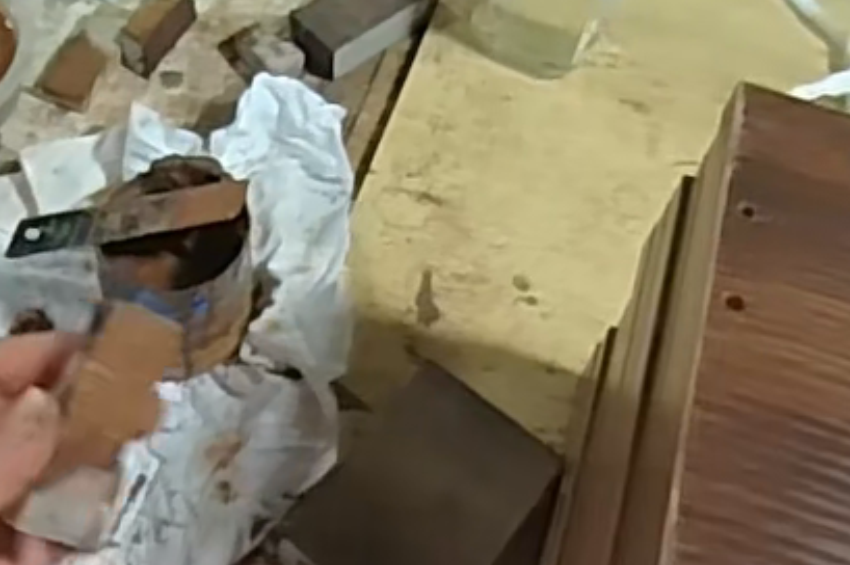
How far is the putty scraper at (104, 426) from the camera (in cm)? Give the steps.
Opposite edges: (145, 308), (51, 544)
True size ≈ 7.5 cm
Size in the image = √((145 - 51)² + (544 - 308)²) = 254 px
Focal length ≈ 1210 px
Depth = focal length × true size / size in the image = 1210 × 7.5 / 254 = 35.7 cm
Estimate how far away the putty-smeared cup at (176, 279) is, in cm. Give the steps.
Opposite edges: (181, 156), (181, 376)
True size ≈ 9.6 cm
Size in the image = 376 - 156 = 220 px
Depth = focal length × true size / size in the image = 1210 × 9.6 / 220 = 52.8 cm
